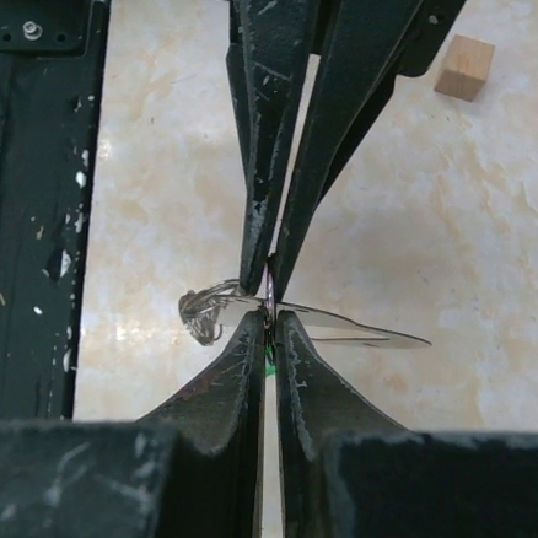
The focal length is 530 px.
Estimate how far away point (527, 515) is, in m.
0.03
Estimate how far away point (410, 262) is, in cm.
36.4
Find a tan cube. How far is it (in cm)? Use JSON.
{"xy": [469, 54], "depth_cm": 36.9}
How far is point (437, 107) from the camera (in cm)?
39.2
